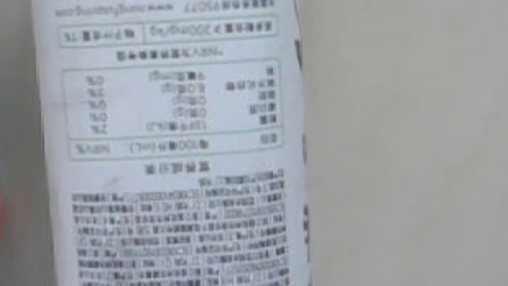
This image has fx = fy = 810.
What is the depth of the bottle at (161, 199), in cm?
18.0
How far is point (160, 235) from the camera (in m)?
0.175
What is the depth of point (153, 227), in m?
0.174
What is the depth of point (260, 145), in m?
0.174
